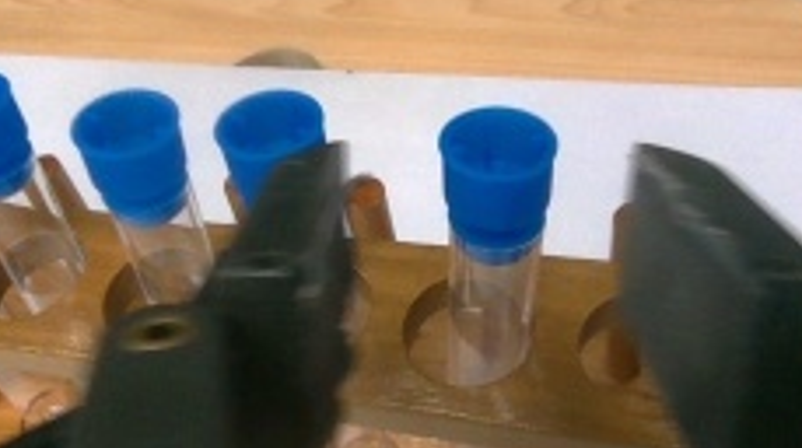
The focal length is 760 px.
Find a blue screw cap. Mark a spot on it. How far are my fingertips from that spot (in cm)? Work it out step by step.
Where the fingertips would meet: pixel (472, 210), depth ≈ 11.2 cm
Blue screw cap: pixel (127, 124), depth ≈ 12.2 cm
Ahead = object depth − fingertip depth = 12.2 − 11.2 = 1.0 cm
Right of the fingertips ≈ -5.4 cm
Down from the fingertips ≈ -1.3 cm
Straight-line distance = √(ahead² + right² + down²) = √(1.0² + (-5.4)² + (-1.3)²) = 5.6 cm
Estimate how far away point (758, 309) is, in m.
0.07
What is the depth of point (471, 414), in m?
0.12
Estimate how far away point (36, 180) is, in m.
0.14
